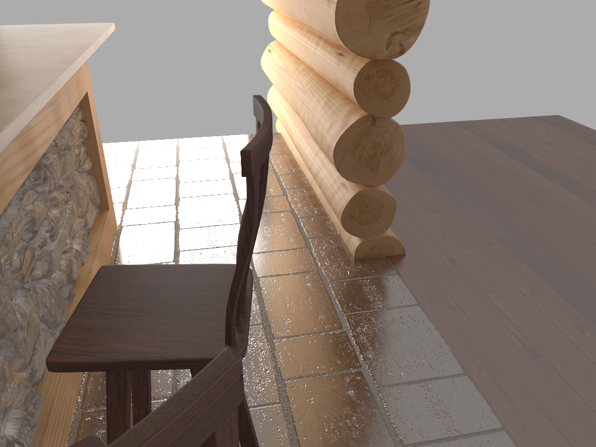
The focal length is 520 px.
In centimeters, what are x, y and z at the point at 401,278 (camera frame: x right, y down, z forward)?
(59, 31, 292)

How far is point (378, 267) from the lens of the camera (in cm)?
302

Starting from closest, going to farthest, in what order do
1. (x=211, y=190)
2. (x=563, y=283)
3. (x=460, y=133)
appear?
1. (x=563, y=283)
2. (x=211, y=190)
3. (x=460, y=133)

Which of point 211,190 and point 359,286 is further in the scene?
point 211,190

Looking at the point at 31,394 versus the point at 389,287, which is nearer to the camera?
the point at 31,394

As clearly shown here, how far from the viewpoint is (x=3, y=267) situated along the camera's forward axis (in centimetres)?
164

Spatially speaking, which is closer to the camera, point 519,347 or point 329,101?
point 519,347

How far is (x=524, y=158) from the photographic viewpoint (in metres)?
4.68

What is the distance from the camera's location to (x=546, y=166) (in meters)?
4.49

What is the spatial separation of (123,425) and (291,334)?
1279 millimetres

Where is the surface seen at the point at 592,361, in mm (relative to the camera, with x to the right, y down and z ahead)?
(1320, 618, 2316)

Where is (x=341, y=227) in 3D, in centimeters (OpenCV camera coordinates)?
(28, 3, 336)

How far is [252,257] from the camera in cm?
313

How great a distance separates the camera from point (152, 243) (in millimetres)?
3284

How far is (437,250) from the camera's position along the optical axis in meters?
3.20

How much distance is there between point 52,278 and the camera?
2.23 m

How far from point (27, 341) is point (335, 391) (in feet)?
3.89

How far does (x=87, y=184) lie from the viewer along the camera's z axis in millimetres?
2879

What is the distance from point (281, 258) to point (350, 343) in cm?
85

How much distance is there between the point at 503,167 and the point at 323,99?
2073 mm

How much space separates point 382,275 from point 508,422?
3.61ft

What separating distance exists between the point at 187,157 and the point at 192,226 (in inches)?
54.9

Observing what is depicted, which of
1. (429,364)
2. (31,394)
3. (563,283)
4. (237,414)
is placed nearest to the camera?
(237,414)
